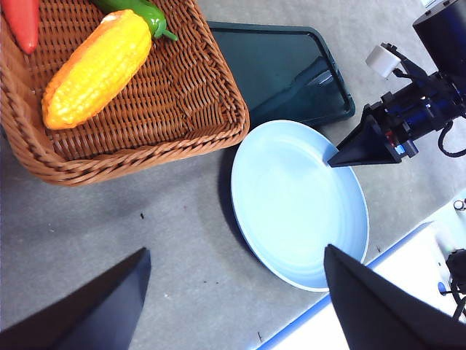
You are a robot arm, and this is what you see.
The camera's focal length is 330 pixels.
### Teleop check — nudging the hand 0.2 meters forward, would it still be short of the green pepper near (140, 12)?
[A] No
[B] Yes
B

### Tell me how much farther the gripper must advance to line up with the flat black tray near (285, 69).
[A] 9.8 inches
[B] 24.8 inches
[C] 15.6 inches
C

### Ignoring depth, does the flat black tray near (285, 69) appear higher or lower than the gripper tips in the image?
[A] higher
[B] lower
A

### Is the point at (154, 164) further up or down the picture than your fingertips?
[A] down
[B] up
B

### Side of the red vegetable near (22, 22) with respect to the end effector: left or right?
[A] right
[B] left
B

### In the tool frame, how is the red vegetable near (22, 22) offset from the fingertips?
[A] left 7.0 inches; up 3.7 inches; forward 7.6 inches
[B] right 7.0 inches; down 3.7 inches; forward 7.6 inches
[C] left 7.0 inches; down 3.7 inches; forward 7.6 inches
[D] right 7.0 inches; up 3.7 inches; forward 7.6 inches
A

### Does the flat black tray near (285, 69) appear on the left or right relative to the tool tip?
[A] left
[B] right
B

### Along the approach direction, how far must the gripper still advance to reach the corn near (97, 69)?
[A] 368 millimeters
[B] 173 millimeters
B

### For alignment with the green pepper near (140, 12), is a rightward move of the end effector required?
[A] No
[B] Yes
A

